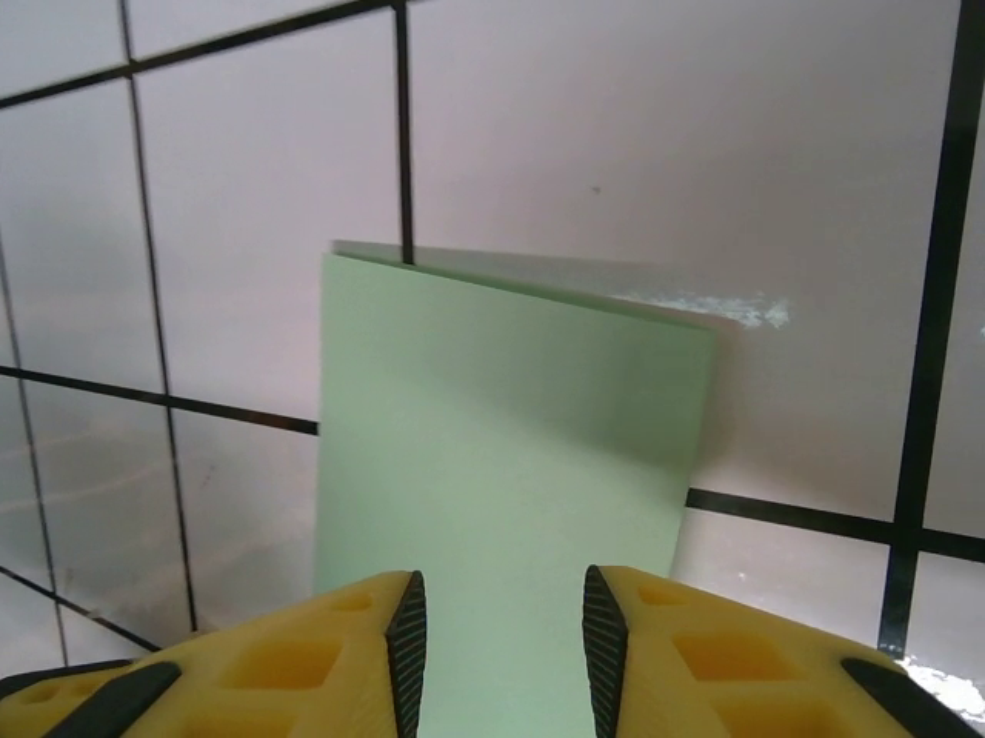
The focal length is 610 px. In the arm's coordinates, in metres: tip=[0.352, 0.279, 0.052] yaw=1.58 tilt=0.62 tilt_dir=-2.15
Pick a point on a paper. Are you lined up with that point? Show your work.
Paper: pixel (510, 462)
Spot straight below the gripper: (598, 518)
Gap right in the picture ≈ -0.020 m
Gap up in the picture ≈ 0.010 m
Picture right, in the arm's axes = (cos(yaw), sin(yaw)) = (cos(1.58), sin(1.58)) = (-0.009, 1.000)
Picture up, in the arm's axes = (-sin(yaw), cos(yaw)) = (-1.000, -0.009)
Move = gap right × picture right + gap up × picture up = -0.020 × (-0.009, 1.000) + 0.010 × (-1.000, -0.009) = (-0.010, -0.020) m
New position = tip + move = (0.352, 0.279) + (-0.010, -0.020) = (0.342, 0.259) m
Distance to move = √((-0.010)² + (-0.020)²) = 0.022 m
Lined up (within 0.02 m)? 0.022 ≥ 0.02, so no
